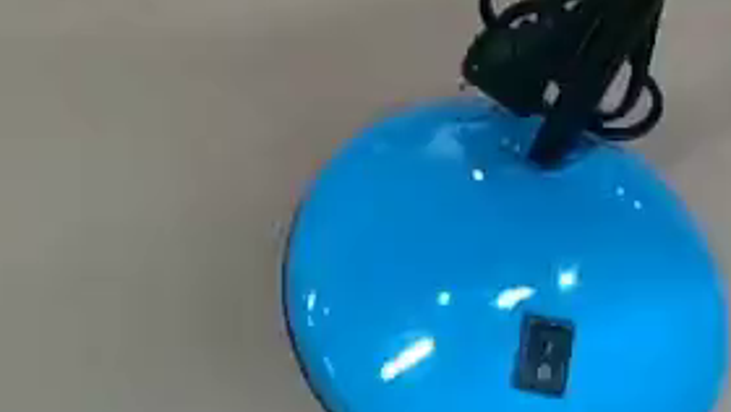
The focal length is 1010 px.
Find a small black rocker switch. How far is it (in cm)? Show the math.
Pixel: (544, 355)
Edges: (539, 392), (548, 317)
Size in pixels = √((548 − 539)² + (392 − 317)²) = 76 px
True size ≈ 2.0 cm
Distance from the camera = focal length × true size / size in pixels = 1010 × 2.0 / 76 = 26.6 cm
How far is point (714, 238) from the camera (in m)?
0.354
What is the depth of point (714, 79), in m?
0.397
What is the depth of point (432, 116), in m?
0.324
